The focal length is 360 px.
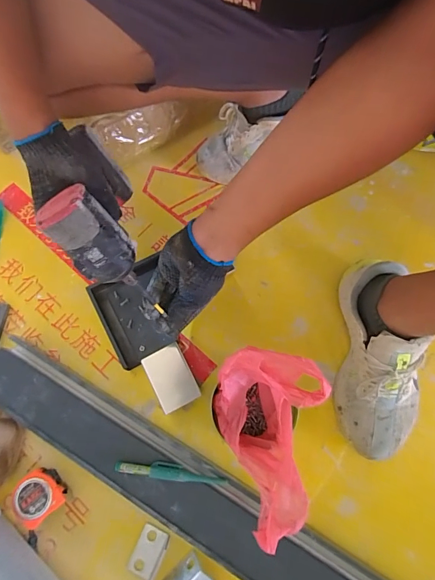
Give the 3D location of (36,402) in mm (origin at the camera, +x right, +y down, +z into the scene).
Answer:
(-259, 161, 515)

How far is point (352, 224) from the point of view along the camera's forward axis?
65.0 centimetres

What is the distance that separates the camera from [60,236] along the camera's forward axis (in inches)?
14.04

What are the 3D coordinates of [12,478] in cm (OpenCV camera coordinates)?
(-29.0, 26.6, 51.0)

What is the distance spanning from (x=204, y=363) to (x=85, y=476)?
0.775 ft

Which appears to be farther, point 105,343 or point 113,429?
point 105,343

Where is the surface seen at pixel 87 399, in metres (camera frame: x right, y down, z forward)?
(-0.189, 0.159, 0.522)

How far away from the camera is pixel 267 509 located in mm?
410

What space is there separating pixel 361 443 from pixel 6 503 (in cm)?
49.9

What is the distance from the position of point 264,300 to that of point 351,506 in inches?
12.67

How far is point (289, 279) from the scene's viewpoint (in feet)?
2.03

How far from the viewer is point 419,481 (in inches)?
20.70

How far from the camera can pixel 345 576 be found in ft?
1.51

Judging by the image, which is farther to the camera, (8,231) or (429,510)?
(8,231)

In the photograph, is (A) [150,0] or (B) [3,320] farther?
(B) [3,320]

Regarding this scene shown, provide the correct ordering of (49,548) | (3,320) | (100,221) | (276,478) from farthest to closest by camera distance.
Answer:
(3,320) → (49,548) → (276,478) → (100,221)

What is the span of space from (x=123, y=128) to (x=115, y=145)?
0.04 m

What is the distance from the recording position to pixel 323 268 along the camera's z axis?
62.2cm

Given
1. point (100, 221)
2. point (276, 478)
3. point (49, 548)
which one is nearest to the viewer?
point (100, 221)

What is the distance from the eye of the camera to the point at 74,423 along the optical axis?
50.8cm

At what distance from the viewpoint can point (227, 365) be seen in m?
0.46

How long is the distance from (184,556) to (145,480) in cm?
10.8

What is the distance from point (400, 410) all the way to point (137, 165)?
1.941ft
